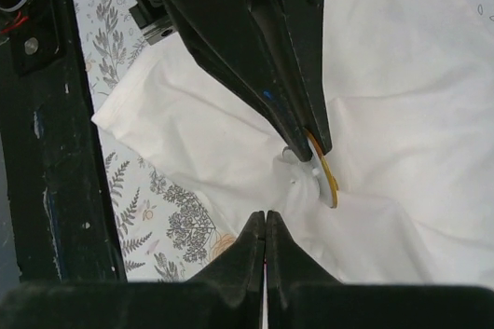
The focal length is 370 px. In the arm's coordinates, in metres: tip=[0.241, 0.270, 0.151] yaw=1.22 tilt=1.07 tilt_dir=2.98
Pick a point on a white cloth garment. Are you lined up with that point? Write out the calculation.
White cloth garment: at (448, 166)
Where the gripper would land if lowered straight down: (323, 225)
Offset right in the image: about 0.086 m
Offset up in the image: about 0.040 m
Image right, in the arm's axes = (cos(yaw), sin(yaw)) = (cos(1.22), sin(1.22)) = (0.344, 0.939)
Image up, in the arm's axes = (-sin(yaw), cos(yaw)) = (-0.939, 0.344)
Move = offset right * image right + offset up * image up = 0.086 * (0.344, 0.939) + 0.040 * (-0.939, 0.344) = (-0.008, 0.095) m
Goal = tip + move = (0.241, 0.270) + (-0.008, 0.095) = (0.233, 0.365) m
Distance to move = sqrt((-0.008)^2 + 0.095^2) = 0.095 m
Lined up (within 0.02 m)? 0.095 >= 0.02, so no
